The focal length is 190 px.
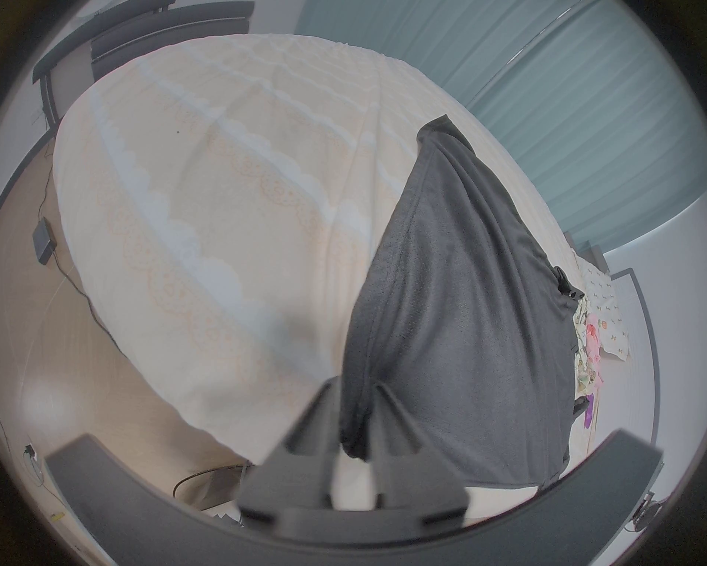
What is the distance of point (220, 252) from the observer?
3.12 inches

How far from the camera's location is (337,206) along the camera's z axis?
115 mm

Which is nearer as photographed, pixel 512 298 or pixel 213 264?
pixel 213 264

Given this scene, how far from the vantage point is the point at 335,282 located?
99mm

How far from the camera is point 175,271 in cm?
6.8

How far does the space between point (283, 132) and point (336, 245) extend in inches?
4.12

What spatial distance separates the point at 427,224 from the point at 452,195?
0.060 m

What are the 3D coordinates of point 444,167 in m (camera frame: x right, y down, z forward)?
(0.095, -0.120, 0.170)

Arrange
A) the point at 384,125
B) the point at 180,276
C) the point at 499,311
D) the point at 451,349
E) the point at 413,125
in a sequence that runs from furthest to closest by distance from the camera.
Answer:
1. the point at 413,125
2. the point at 384,125
3. the point at 499,311
4. the point at 451,349
5. the point at 180,276

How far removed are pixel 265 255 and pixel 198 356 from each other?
2.20 inches

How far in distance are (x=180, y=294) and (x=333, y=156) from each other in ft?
0.436

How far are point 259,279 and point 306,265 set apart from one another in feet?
0.080

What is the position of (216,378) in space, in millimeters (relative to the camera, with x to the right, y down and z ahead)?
(-58, 40, 65)

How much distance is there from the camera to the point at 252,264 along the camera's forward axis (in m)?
0.084

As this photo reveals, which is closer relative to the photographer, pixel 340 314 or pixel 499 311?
pixel 340 314

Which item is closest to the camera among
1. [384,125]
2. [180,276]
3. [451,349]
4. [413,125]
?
[180,276]

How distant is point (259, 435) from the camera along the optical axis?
6.4 centimetres

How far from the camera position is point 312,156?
12.1 cm

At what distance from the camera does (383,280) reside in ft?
0.336

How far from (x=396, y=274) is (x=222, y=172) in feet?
0.389

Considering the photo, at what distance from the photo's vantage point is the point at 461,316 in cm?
11.7

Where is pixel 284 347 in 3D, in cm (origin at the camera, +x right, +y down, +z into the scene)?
(-3.0, 2.9, 8.0)

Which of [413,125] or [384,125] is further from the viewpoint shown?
[413,125]
